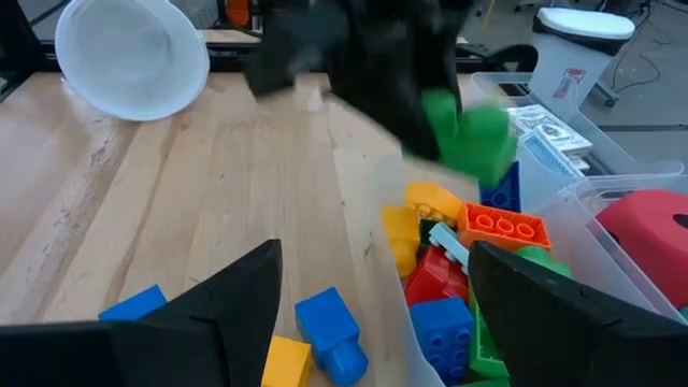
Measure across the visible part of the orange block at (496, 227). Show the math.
Real span ≈ 6.8 cm
Opposite edges: (458, 224), (546, 231)
Span in the image = √((546 - 458)² + (231 - 224)²) = 88 px
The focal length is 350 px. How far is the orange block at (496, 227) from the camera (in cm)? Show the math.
Depth = focal length · real span / span in the image = 350 · 6.8 / 88 = 27.0 cm
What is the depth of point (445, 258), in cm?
25.7
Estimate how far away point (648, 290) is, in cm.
20.8
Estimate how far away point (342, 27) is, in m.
0.155
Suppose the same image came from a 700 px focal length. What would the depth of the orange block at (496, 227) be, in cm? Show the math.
Depth = focal length · real span / span in the image = 700 · 6.8 / 88 = 54.1 cm
